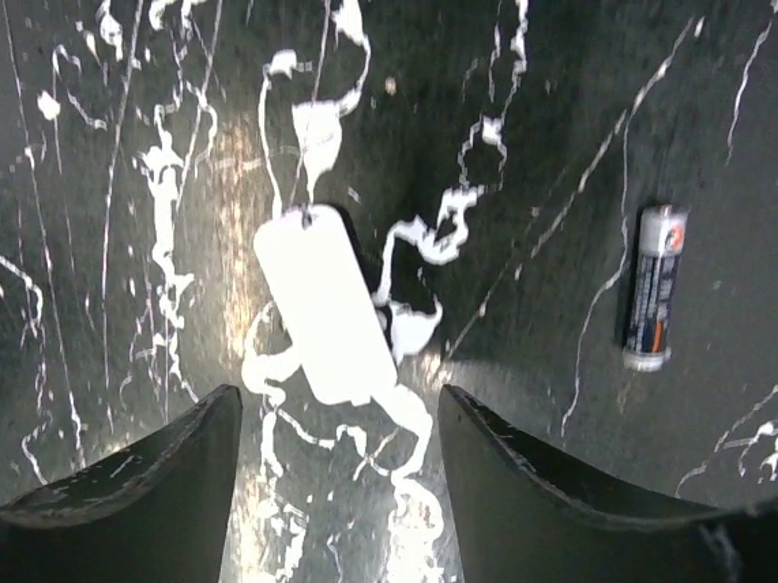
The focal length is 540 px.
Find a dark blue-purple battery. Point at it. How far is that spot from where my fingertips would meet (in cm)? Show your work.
Where the fingertips would meet: pixel (340, 402), depth ≈ 14.9 cm
Dark blue-purple battery: pixel (664, 224), depth ≈ 13.0 cm
Ahead = object depth - fingertip depth = 13.0 - 14.9 = -1.9 cm
Right of the fingertips ≈ 8.0 cm
Down from the fingertips ≈ -4.6 cm
Distance = √(ahead² + right² + down²) = √((-1.9)² + 8.0² + (-4.6)²) = 9.4 cm
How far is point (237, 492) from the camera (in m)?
0.201
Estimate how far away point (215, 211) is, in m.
0.158
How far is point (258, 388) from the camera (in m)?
0.180
